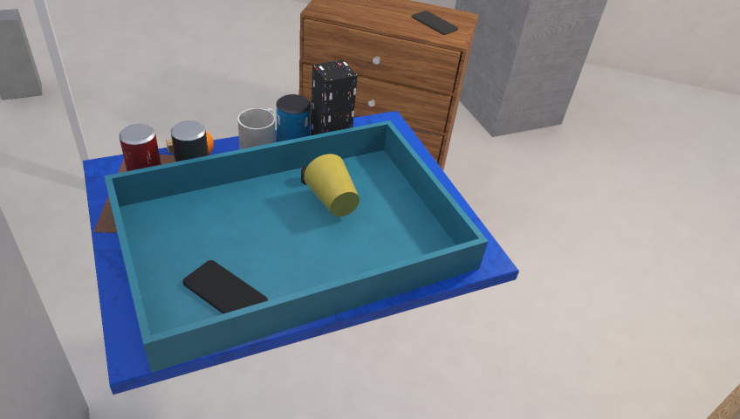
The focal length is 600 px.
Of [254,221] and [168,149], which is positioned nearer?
[254,221]

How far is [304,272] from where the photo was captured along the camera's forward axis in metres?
1.086

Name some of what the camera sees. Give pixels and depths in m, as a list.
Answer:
- mug (256, 121): 1.346 m
- box (332, 97): 1.253 m
- can (292, 117): 1.279 m

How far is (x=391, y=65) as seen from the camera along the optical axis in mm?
2048

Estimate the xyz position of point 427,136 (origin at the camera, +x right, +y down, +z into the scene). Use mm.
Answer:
(209, -266, 2193)

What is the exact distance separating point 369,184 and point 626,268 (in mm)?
1634

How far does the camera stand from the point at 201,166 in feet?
3.890

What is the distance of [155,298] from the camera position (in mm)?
1013

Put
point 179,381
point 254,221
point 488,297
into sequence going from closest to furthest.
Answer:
point 254,221 < point 179,381 < point 488,297

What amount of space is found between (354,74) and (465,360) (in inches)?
47.93

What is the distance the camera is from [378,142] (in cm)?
135.5

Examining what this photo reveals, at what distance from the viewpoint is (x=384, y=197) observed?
1257 mm

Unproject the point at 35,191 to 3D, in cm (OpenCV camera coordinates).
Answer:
(-139.3, -7.4, 249.7)

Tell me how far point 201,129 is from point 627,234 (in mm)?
2094

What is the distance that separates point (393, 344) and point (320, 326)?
1.143 metres

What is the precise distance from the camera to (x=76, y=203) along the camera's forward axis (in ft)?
8.094

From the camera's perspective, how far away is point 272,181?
126.3cm

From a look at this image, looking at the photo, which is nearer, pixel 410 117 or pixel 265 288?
pixel 265 288
